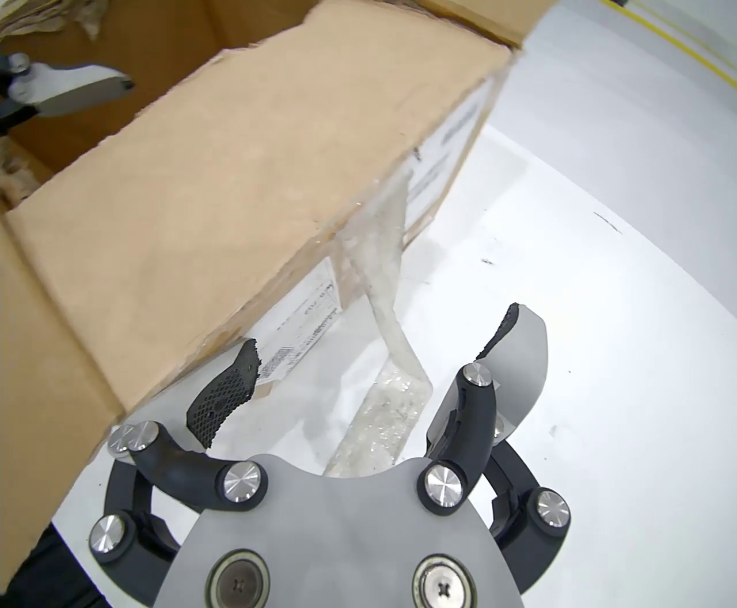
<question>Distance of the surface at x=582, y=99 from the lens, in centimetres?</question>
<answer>The surface at x=582, y=99 sits 117.2 centimetres from the camera.</answer>
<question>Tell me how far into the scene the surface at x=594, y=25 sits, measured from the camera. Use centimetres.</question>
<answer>The z-distance from the camera to the surface at x=594, y=25 is 134.4 centimetres.</answer>
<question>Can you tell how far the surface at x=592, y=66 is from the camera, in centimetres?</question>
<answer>The camera sees the surface at x=592, y=66 at a depth of 124.1 centimetres.</answer>
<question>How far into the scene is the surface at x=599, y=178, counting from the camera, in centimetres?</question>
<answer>The surface at x=599, y=178 appears at a camera distance of 104.9 centimetres.</answer>
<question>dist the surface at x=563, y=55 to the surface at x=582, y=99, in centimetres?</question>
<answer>The distance of the surface at x=563, y=55 from the surface at x=582, y=99 is about 32.4 centimetres.</answer>
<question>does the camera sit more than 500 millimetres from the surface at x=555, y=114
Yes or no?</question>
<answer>yes</answer>
